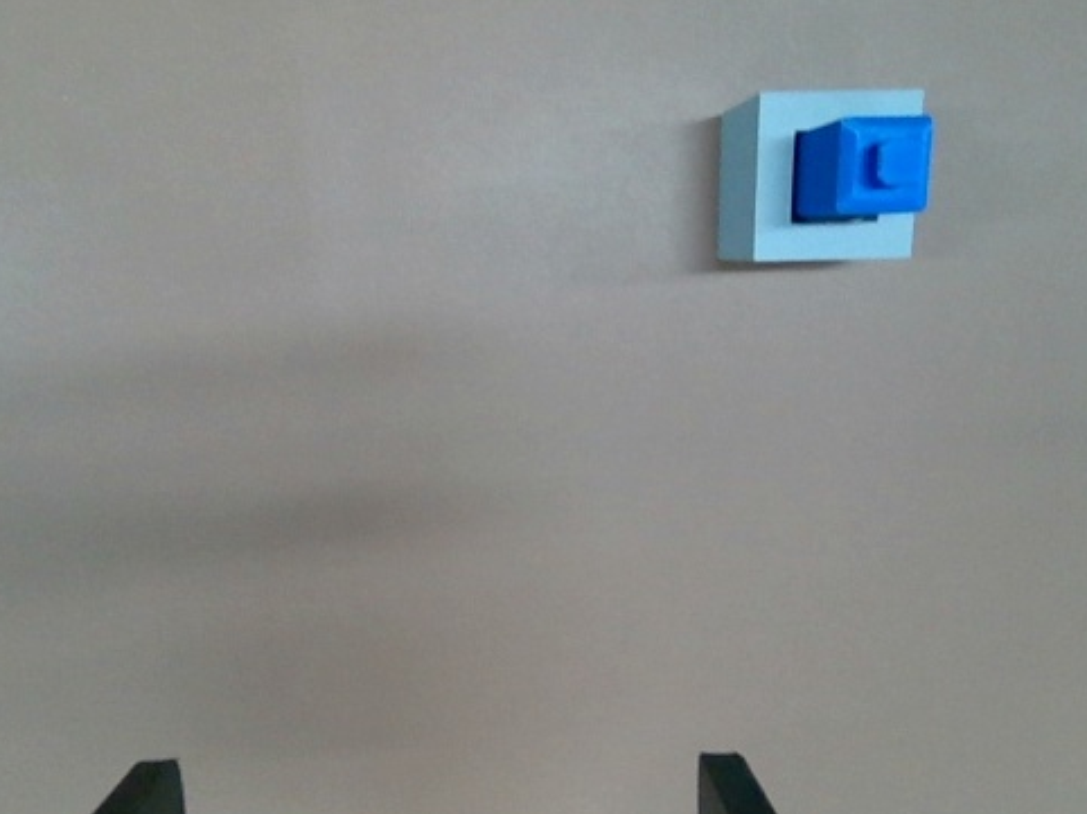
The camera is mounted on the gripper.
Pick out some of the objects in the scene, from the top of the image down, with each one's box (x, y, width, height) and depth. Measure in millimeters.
blue plastic block: [717, 90, 208, 172], 477 mm
blue plastic block: [794, 115, 140, 106], 435 mm

